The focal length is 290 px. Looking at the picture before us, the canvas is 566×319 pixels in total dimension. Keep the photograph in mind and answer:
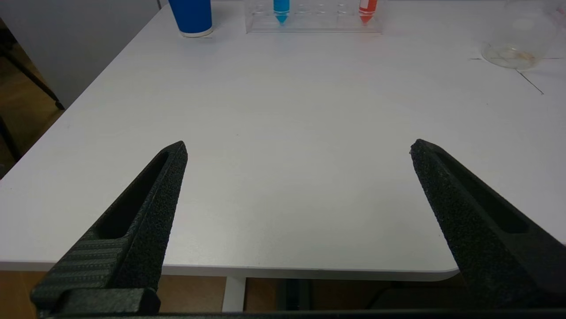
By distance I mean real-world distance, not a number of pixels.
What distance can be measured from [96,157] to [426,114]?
0.414m

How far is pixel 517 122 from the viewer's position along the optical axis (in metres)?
0.358

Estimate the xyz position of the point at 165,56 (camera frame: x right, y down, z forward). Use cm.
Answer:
(-19.2, -16.8, 47.6)

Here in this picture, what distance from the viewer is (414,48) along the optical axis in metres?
0.473

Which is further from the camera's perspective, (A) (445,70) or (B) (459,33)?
(B) (459,33)

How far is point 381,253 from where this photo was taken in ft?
0.809

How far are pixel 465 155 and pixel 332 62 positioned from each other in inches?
9.24

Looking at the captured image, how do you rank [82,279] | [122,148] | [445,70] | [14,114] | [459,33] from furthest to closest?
[14,114], [459,33], [445,70], [122,148], [82,279]

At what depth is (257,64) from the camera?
0.452 meters

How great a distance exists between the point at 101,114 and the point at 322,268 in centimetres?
34.9

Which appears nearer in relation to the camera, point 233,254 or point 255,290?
point 233,254

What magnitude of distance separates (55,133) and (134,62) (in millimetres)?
169

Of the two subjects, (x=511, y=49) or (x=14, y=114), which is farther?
(x=14, y=114)

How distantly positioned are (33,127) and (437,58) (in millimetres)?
2040

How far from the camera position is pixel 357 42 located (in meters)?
0.488

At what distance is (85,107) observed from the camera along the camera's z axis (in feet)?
1.302

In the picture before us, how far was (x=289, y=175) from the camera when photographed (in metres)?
0.307

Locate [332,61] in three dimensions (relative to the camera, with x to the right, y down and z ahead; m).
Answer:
(0.084, -0.153, 0.454)

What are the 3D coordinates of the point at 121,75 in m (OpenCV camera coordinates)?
(-0.250, -0.129, 0.445)

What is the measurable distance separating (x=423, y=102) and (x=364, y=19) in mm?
228

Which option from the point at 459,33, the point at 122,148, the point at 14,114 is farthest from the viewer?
the point at 14,114

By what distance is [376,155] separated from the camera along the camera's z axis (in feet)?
1.064

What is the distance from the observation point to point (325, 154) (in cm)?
32.7
